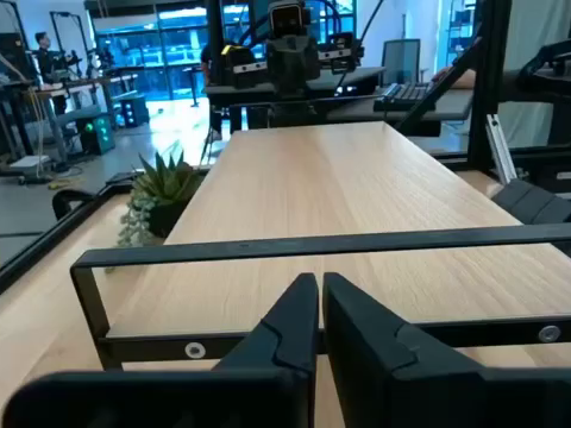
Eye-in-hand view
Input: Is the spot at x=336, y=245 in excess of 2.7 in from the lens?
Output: yes
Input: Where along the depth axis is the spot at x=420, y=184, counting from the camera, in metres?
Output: Close to 0.286 m.
